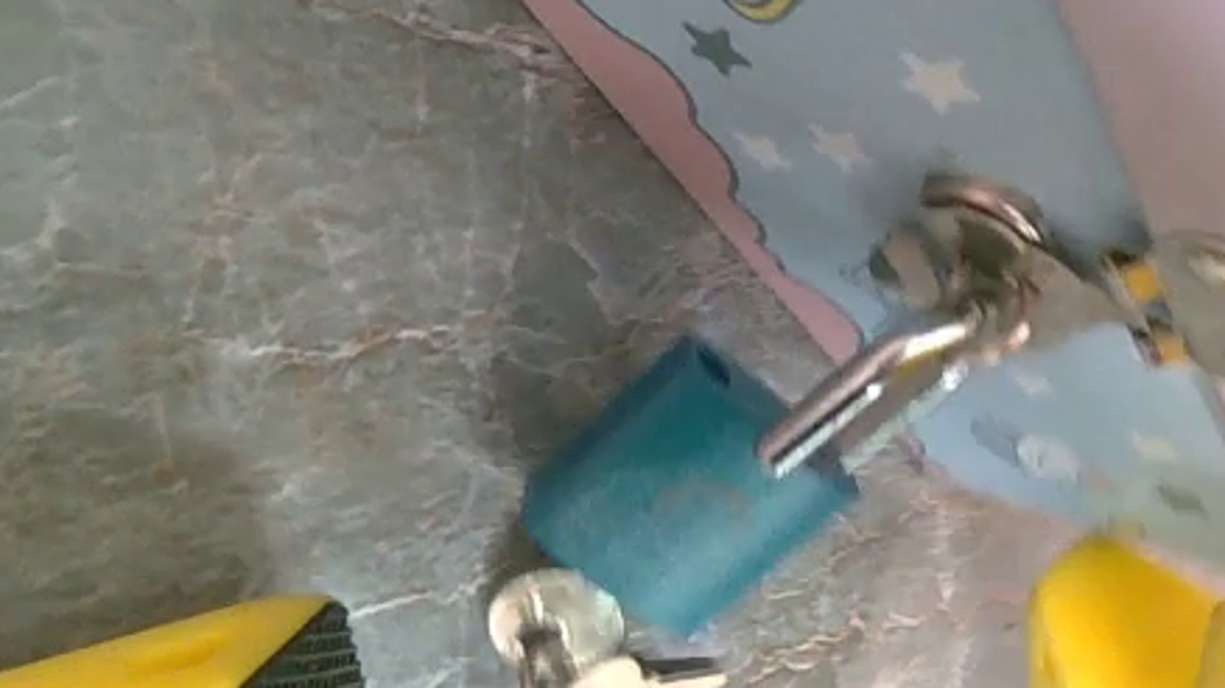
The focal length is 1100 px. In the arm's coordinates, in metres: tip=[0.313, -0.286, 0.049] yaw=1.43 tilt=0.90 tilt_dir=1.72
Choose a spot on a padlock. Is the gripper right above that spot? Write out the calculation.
Padlock: pixel (692, 513)
Where the gripper would land: (589, 564)
Offset right in the picture ≈ 0.007 m
Offset up in the picture ≈ 0.004 m
Picture right, in the arm's axes = (cos(yaw), sin(yaw)) = (cos(1.43), sin(1.43)) = (0.140, 0.990)
Picture up, in the arm's axes = (-sin(yaw), cos(yaw)) = (-0.990, 0.140)
Move = offset right · picture right + offset up · picture up = 0.007 · (0.140, 0.990) + 0.004 · (-0.990, 0.140) = (-0.003, 0.007) m
Goal = tip + move = (0.313, -0.286) + (-0.003, 0.007) = (0.310, -0.279) m
Distance to move = √((-0.003)² + 0.007²) = 0.008 m
Lined up (within 0.02 m)? 0.008 < 0.02, so yes
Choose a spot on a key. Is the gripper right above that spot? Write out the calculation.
Key: pixel (597, 672)
Where the gripper would land: (589, 564)
Offset right in the picture ≈ 0.009 m
Offset up in the picture ≈ -0.023 m
Picture right, in the arm's axes = (cos(yaw), sin(yaw)) = (cos(1.43), sin(1.43)) = (0.140, 0.990)
Picture up, in the arm's axes = (-sin(yaw), cos(yaw)) = (-0.990, 0.140)
Move = offset right · picture right + offset up · picture up = 0.009 · (0.140, 0.990) + (-0.023) · (-0.990, 0.140) = (0.024, 0.006) m
Goal = tip + move = (0.313, -0.286) + (0.024, 0.006) = (0.337, -0.280) m
Distance to move = √(0.024² + 0.006²) = 0.025 m
Lined up (within 0.02 m)? 0.025 ≥ 0.02, so no
